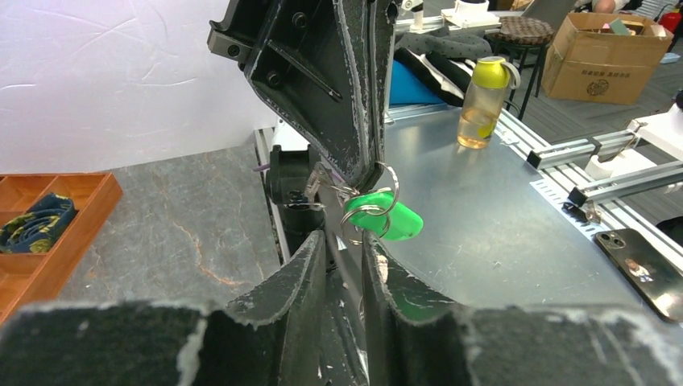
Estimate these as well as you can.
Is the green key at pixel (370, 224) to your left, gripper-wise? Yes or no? No.
